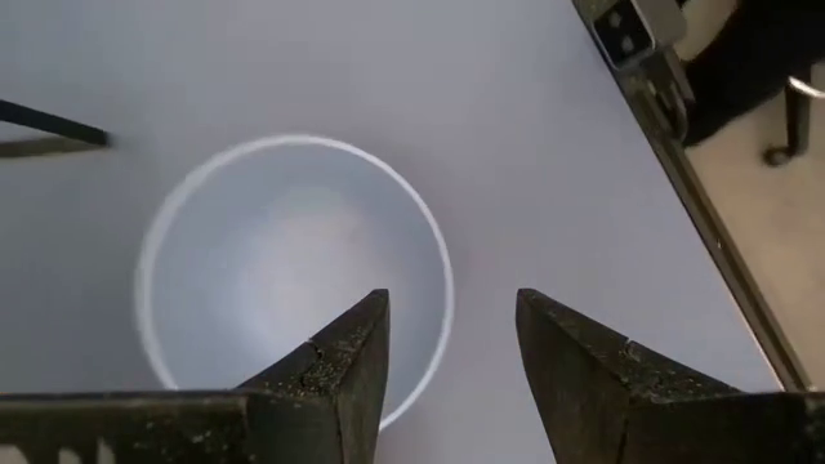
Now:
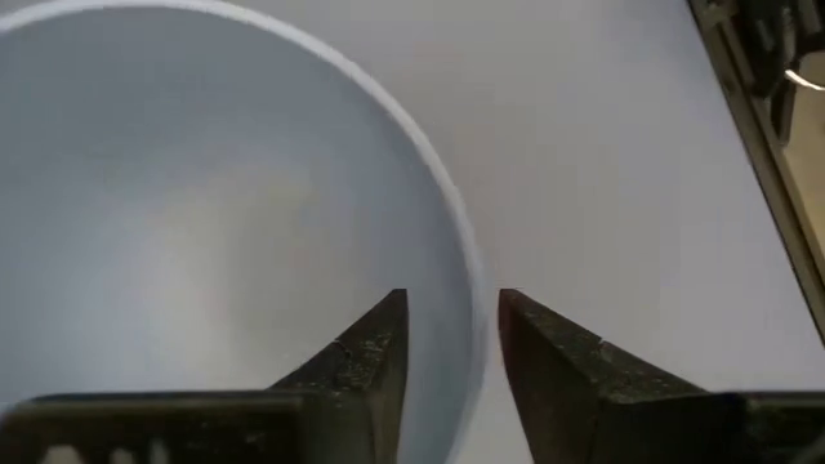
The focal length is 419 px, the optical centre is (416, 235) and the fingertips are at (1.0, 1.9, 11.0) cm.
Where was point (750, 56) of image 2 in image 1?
[664, 112]
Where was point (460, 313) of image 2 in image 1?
[436, 313]
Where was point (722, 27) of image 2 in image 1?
[642, 94]
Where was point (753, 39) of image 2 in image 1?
[661, 102]
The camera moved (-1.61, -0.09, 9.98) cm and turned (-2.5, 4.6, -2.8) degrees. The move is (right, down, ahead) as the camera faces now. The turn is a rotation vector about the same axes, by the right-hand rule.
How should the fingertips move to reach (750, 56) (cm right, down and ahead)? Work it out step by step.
In image 1: (664, 112)
Lens distortion: small
With the camera's turn undone = (664, 112) rotated by (2.5, -4.6, 2.8) degrees = (629, 109)
Shift in x = 629 − 750 = -121 px
Pixels from centre = 629 − 416 = 213 px
Depth = (focal length × move right − pixels from centre × move ahead) / shift = (419 × (-1.61) − 213 × 9.98) / (-121) = (-674.59 − 2125.74) / (-121) = -2800.33 / (-121) = 23.1 cm
Right of the camera ≈ 18.7 cm
Down from the camera ≈ -10.0 cm
Offset = (right, down, depth) − fingertips = (18.7, -10.0, 23.1) − (1.0, 1.9, 11.0) = (17.7, -11.9, 12.1) cm
If I closed now, would that point be between the fingertips? no
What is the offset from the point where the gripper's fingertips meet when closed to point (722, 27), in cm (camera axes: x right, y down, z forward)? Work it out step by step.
In image 1: (642, 94)
Lens distortion: small
With the camera's turn undone = (642, 94) rotated by (2.5, -4.6, 2.8) degrees = (610, 90)
Shift in x = 610 − 722 = -112 px
Pixels from centre = 610 − 416 = 194 px
Depth = (focal length × move right − pixels from centre × move ahead) / shift = (419 × (-1.61) − 194 × 9.98) / (-112) = (-674.59 − 1936.12) / (-112) = -2610.71 / (-112) = 23.3 cm
Right of the camera ≈ 17.3 cm
Down from the camera ≈ -11.7 cm
Offset = (right, down, depth) − fingertips = (17.3, -11.7, 23.3) − (1.0, 1.9, 11.0) = (16.3, -13.6, 12.3) cm
If I closed now, would that point be between the fingertips? no
